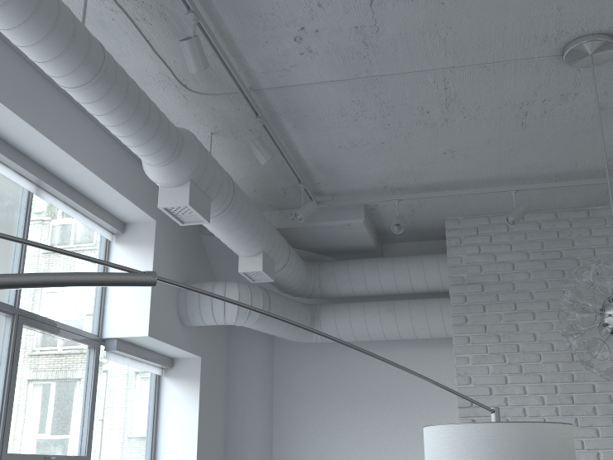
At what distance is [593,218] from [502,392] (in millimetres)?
1478

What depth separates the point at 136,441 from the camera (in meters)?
35.7

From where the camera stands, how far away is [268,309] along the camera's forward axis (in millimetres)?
5251

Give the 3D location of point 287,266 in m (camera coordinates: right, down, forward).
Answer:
(-0.14, 0.27, 5.34)

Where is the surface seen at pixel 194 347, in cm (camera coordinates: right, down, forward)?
(-82, 87, 540)

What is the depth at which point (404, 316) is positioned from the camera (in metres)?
5.67

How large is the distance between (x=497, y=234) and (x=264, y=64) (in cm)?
275

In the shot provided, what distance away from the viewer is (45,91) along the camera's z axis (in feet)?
12.1

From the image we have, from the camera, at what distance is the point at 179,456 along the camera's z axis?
5324 mm

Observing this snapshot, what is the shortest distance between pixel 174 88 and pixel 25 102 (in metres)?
0.73

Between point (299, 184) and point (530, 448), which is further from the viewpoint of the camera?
point (299, 184)

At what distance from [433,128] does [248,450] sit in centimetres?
311

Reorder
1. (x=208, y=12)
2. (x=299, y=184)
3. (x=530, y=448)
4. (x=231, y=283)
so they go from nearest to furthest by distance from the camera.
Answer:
(x=530, y=448)
(x=208, y=12)
(x=299, y=184)
(x=231, y=283)

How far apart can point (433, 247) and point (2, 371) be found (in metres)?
12.8

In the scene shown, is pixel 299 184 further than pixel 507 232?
No

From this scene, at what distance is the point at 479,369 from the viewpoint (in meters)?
5.32

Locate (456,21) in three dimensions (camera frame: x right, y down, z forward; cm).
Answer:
(66, -92, 323)

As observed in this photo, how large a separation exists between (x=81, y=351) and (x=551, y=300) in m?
32.9

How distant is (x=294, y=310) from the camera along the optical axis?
5.58m

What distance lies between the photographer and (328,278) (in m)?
5.91

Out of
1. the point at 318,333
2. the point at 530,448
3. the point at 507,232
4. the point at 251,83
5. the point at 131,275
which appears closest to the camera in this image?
the point at 131,275

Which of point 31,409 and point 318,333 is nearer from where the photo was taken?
point 318,333

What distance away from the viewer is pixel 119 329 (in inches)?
186
